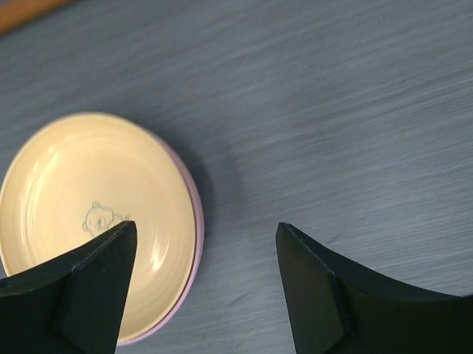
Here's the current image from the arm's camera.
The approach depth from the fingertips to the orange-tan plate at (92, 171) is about 13.5 cm.
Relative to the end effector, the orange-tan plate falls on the left.
